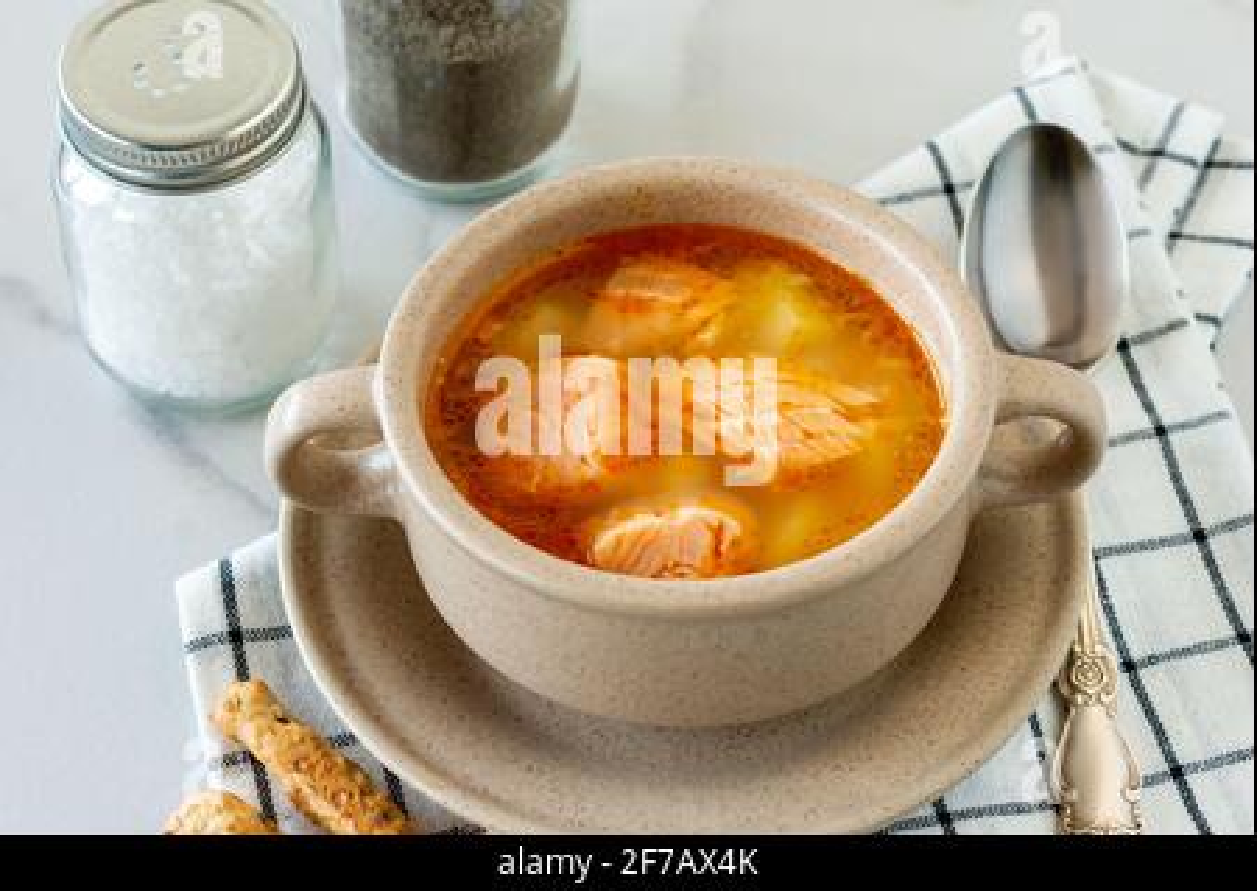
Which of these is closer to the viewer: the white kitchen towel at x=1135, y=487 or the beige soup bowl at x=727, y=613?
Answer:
The beige soup bowl
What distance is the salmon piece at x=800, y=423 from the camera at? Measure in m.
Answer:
0.736m
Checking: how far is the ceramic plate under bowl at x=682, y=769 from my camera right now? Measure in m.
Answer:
0.736m
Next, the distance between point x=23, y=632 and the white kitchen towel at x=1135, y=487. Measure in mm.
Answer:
256mm
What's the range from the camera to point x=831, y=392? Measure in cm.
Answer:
74.4cm
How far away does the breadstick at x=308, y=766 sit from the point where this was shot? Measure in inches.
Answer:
29.2in
